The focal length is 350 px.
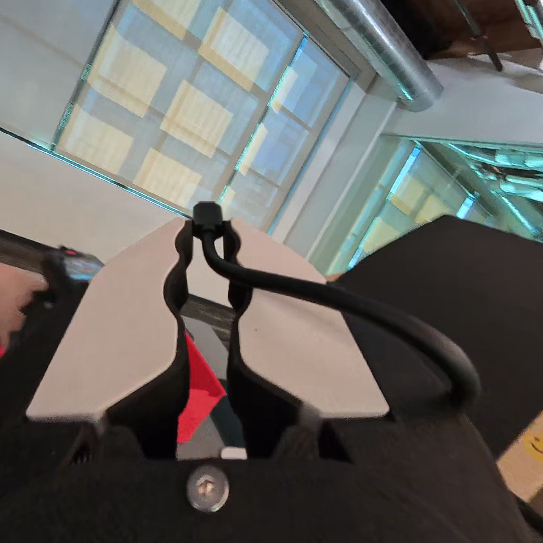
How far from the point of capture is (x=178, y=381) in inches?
2.81

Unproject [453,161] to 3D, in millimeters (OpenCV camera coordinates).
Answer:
(2238, -1438, 4855)

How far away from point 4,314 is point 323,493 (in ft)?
1.20

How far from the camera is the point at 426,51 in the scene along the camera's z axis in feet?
11.80

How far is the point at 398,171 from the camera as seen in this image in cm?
463.7

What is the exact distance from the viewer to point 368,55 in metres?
2.96

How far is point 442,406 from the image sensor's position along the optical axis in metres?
0.07

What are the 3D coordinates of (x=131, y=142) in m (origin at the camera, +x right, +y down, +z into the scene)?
(-1.196, -1.103, 2.752)

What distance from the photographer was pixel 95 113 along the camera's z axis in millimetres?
2518

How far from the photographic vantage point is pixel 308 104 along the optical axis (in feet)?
11.69

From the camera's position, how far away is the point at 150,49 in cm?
255.9

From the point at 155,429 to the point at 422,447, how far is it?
50 mm

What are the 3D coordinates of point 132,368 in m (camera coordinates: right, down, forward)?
(-0.029, 0.020, 0.070)

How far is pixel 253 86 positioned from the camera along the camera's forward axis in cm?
315.6

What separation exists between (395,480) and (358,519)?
0.01m
